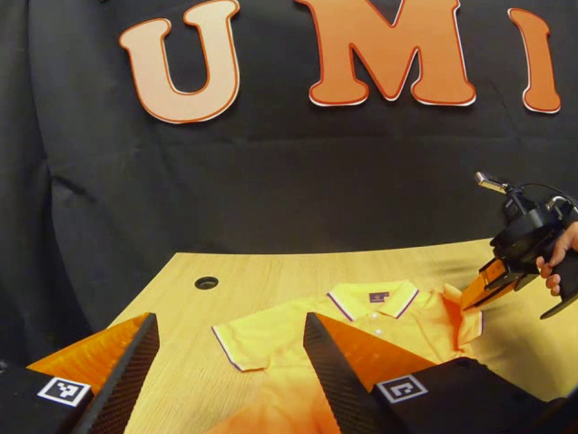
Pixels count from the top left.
Q1. What's the as-the-crow-flies distance from the table at column 210, row 406 to the shirt at column 273, row 333? A rough figure will do.
A1. around 7 inches

Q2. Can you tell if pixel column 5, row 326 is more than 33 inches away from the camera? True or false?
A2. false

Q3. Find the distance between pixel column 5, row 326 and pixel column 200, row 322. A rough figure will do.
A3. around 20 inches

Q4. If you stretched a string from pixel column 87, row 73 straight to pixel column 166, row 130, how long would it be? A rough figure will do.
A4. around 11 inches

Q5. Tell which is farther away: the table at column 210, row 406 or the shirt at column 273, row 333.
A5. the shirt

Q6. Pixel column 161, row 393 from pixel column 295, row 218, distance? A rough figure will do.
A6. around 20 inches

Q7. For this image, determine the depth of pixel column 200, row 322. A rough figure will do.
A7. around 19 inches

